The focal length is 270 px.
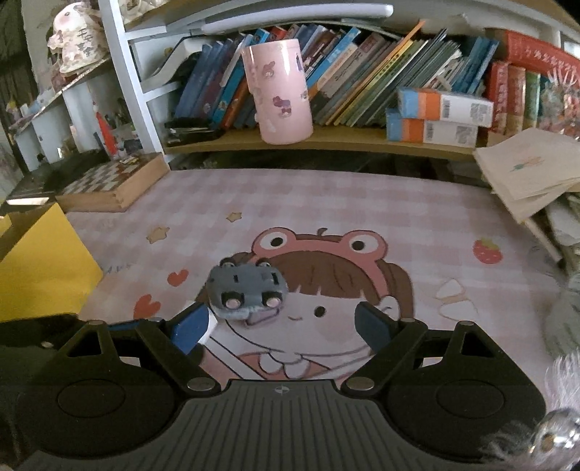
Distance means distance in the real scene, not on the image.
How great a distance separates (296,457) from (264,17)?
1.582ft

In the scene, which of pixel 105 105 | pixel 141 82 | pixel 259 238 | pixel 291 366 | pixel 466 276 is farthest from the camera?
pixel 105 105

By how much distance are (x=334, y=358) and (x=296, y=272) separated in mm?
95

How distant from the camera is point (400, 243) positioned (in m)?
0.261

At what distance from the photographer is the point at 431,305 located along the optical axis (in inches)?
7.87

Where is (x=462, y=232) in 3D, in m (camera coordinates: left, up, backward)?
(-0.205, 0.010, -0.255)

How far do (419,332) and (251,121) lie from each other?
0.491m

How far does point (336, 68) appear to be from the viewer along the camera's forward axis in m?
0.365

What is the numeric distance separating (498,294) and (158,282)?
34.7 cm

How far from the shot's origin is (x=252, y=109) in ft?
1.536

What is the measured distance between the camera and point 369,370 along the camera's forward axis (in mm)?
61

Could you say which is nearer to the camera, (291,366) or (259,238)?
(291,366)

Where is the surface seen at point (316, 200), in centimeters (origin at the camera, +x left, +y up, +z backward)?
(-4.5, 5.1, -34.2)

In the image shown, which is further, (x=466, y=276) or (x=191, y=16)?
(x=191, y=16)

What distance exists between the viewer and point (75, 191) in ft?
1.478

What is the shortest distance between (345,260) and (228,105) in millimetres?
391

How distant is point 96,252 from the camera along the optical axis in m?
0.344

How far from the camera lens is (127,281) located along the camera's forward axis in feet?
0.935

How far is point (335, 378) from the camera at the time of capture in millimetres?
173

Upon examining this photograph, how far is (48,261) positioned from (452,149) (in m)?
0.542

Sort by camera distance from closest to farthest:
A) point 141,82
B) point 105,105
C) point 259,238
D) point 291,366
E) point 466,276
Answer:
point 291,366, point 466,276, point 259,238, point 141,82, point 105,105

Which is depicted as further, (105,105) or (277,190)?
(105,105)

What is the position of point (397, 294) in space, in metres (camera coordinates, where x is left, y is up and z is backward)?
(-0.102, -0.046, -0.216)
